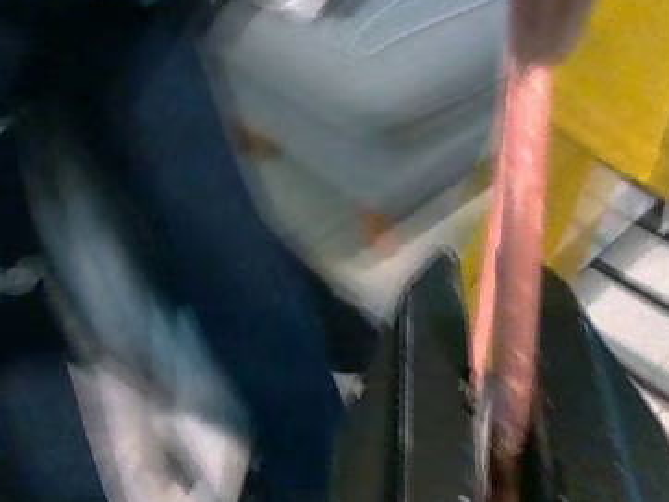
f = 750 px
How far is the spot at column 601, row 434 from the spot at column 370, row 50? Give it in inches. Close to 32.1 inches.
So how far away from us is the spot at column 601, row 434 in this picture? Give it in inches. That's 2.8 inches.
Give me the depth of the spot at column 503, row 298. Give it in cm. It's roughly 7.8 centimeters from the lens.
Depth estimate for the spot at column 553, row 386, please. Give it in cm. That's 7.4 centimeters.
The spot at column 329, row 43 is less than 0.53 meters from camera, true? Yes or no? No
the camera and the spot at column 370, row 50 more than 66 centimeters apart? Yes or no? Yes
